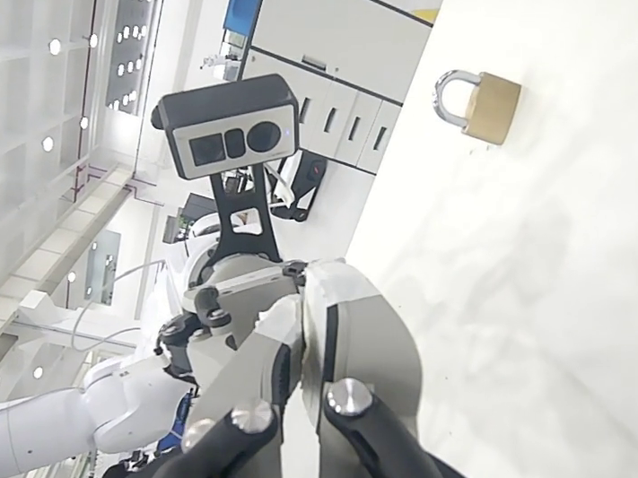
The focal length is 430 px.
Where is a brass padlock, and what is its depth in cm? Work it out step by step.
Location: (493, 97)
Edge pixels: (464, 133), (483, 73)
Size in the image = √((483 − 464)² + (133 − 73)²) = 63 px
Actual size ≈ 4.3 cm
Distance from the camera = focal length × actual size ÷ size in the image = 430 × 4.3 ÷ 63 = 29.3 cm
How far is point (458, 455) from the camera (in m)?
0.298
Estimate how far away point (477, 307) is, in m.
0.313
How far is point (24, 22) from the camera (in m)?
4.616
